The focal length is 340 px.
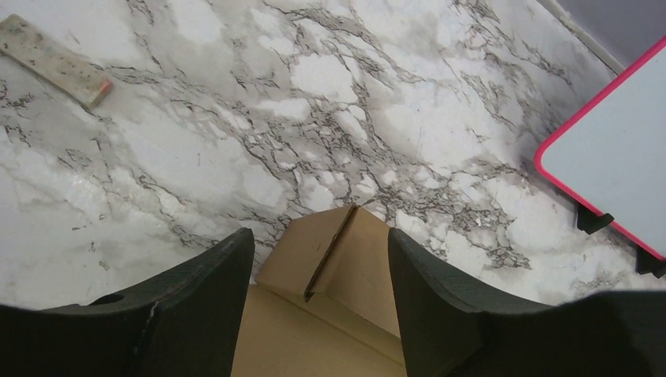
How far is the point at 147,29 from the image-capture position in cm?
21.9

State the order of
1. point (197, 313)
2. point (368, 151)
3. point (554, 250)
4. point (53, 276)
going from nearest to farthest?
point (197, 313) → point (53, 276) → point (368, 151) → point (554, 250)

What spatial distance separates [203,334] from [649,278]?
615 millimetres

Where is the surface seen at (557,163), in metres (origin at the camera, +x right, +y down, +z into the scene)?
(0.227, -0.029, 0.346)

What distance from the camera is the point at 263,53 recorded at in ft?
0.830

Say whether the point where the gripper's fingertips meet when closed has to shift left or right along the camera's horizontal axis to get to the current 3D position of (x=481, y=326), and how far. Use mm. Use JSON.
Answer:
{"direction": "right", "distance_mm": 32}

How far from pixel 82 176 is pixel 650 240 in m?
0.582

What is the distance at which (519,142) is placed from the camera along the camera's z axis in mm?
376

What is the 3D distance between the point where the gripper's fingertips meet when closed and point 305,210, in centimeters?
10.7

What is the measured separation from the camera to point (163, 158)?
0.706ft

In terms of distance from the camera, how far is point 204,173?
0.225 meters

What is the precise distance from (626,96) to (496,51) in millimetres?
131

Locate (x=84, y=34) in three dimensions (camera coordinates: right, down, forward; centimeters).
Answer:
(-15.2, -9.5, 20.3)

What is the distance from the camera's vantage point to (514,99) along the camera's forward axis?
0.380 m

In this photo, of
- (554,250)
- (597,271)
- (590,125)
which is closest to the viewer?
(590,125)

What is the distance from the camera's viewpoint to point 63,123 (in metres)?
0.193

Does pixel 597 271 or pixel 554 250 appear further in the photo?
pixel 597 271

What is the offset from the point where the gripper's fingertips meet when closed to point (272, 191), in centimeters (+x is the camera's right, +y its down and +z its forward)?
(-3.8, -2.0, 9.6)

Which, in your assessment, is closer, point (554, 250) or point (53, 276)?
point (53, 276)

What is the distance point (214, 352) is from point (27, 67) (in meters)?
0.197

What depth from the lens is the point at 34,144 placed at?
187 millimetres

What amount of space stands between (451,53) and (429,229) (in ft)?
0.596

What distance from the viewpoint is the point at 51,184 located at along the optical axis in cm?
18.8

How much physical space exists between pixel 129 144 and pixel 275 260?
0.115 meters

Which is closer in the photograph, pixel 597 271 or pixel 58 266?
pixel 58 266

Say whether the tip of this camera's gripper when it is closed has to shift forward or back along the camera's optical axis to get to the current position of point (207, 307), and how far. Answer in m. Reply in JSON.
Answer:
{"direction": "back", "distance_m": 0.054}

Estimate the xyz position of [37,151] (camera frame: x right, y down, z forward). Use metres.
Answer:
(-0.166, -0.023, 0.187)
